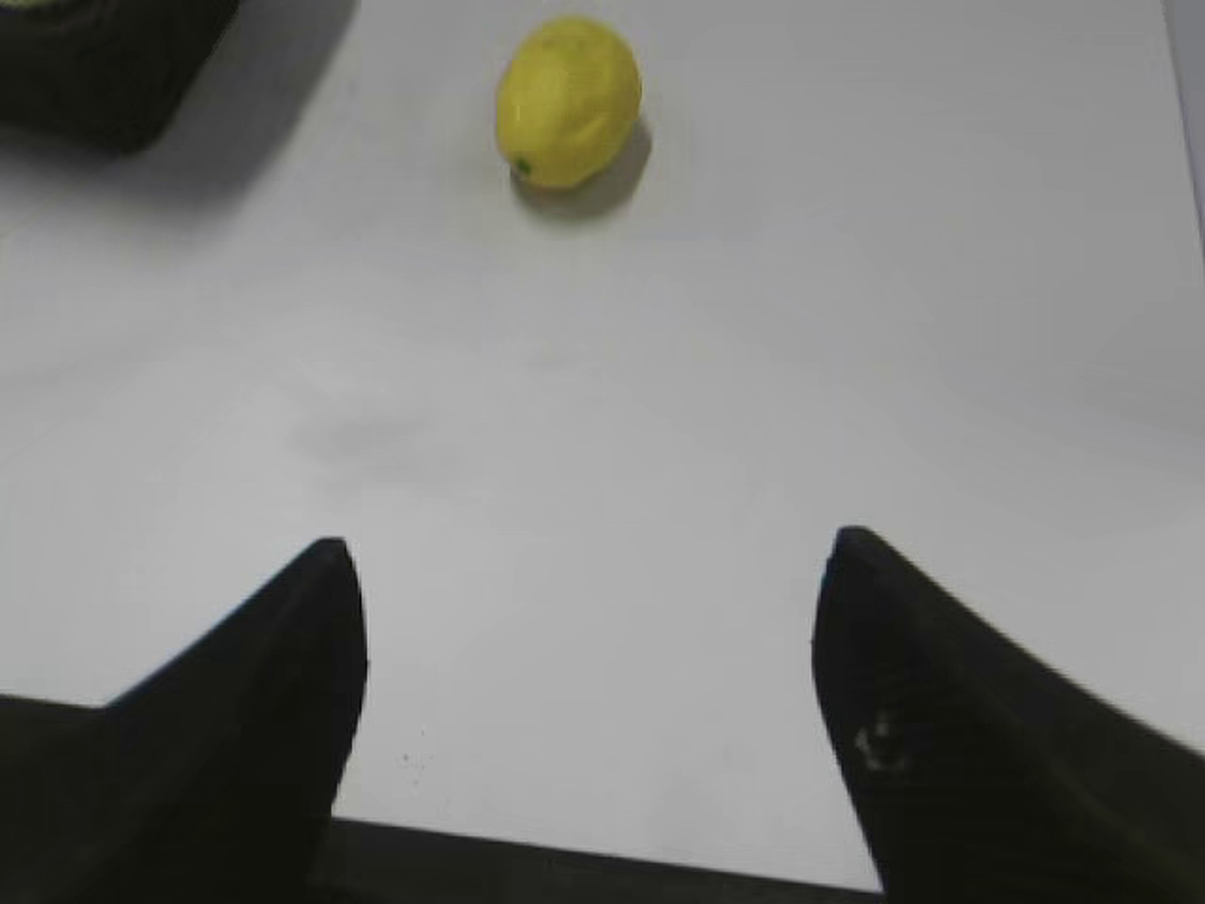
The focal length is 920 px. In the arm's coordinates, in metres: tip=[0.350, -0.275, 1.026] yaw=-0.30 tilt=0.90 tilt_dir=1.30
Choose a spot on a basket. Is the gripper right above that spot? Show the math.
Basket: at (96, 85)
Spot straight below the gripper: (612, 791)
Gap right in the image ~ -0.203 m
Gap up in the image ~ 0.264 m
Image right, in the arm's axes = (cos(yaw), sin(yaw)) = (cos(-0.30), sin(-0.30)) = (0.955, -0.296)
Image up, in the arm's axes = (-sin(yaw), cos(yaw)) = (0.296, 0.955)
Move = gap right * image right + gap up * image up = -0.203 * (0.955, -0.296) + 0.264 * (0.296, 0.955) = (-0.116, 0.312) m
Goal = tip + move = (0.350, -0.275) + (-0.116, 0.312) = (0.234, 0.037) m
Distance to move = sqrt((-0.116)**2 + 0.312**2) = 0.333 m
Lined up (within 0.02 m)? 0.333 >= 0.02, so no
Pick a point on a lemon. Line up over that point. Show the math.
Lemon: at (567, 96)
Spot straight below the gripper: (612, 791)
Gap right in the image ~ -0.013 m
Gap up in the image ~ 0.266 m
Image right, in the arm's axes = (cos(yaw), sin(yaw)) = (cos(-0.30), sin(-0.30)) = (0.955, -0.296)
Image up, in the arm's axes = (-sin(yaw), cos(yaw)) = (0.296, 0.955)
Move = gap right * image right + gap up * image up = -0.013 * (0.955, -0.296) + 0.266 * (0.296, 0.955) = (0.066, 0.258) m
Goal = tip + move = (0.350, -0.275) + (0.066, 0.258) = (0.416, -0.017) m
Distance to move = sqrt(0.066**2 + 0.258**2) = 0.266 m
Lined up to begin with (within 0.02 m)? 0.266 >= 0.02, so no
